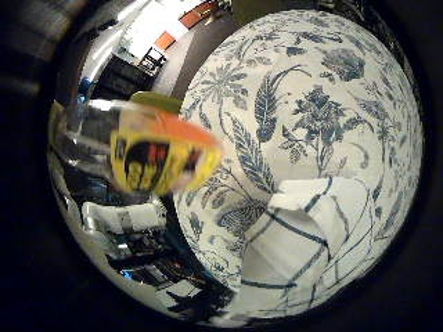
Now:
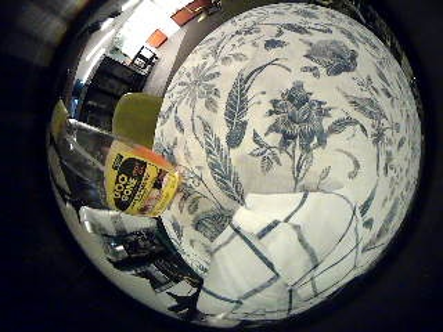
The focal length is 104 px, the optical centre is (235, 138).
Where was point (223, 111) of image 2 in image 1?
[253, 109]
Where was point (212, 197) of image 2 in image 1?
[241, 189]
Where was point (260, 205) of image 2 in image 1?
[295, 189]
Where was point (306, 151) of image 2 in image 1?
[327, 144]
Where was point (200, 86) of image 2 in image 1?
[226, 85]
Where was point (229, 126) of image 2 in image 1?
[259, 122]
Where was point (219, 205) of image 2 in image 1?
[248, 197]
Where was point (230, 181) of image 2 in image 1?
[261, 173]
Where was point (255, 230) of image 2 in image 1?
[302, 205]
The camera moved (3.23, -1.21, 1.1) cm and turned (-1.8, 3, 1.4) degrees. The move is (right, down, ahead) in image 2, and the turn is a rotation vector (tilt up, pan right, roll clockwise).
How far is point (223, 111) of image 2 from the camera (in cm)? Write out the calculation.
Match in image 1: (253, 109)
Lens distortion: small
With the camera's turn undone = (253, 109) rotated by (1.8, -3, -1.4) degrees = (247, 105)
Parallax in x = 247 - 223 = 24 px
Pixels from centre = 247 - 235 = 12 px
Depth = (focal length · move right - pixels from centre · move ahead) / parallax = (104 · 3.23 - 12 · 1.1) / 24 = (335.92 - 13.2) / 24 = 322.72 / 24 = 13.4 cm
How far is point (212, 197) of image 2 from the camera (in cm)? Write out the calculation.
Match in image 1: (241, 189)
Lens distortion: too large to triangulate
Estimated depth ≈ 12.3 cm
